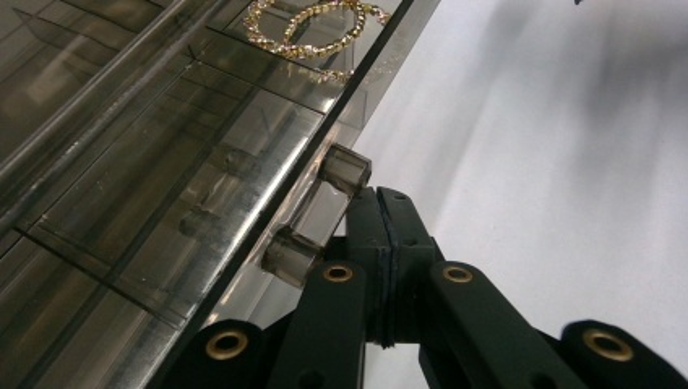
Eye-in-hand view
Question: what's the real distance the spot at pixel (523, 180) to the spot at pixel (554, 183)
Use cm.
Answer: ~1.7 centimeters.

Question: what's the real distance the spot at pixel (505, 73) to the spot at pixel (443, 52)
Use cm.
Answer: ~4.1 centimeters.

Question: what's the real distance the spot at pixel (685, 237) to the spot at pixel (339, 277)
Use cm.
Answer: ~20.4 centimeters.

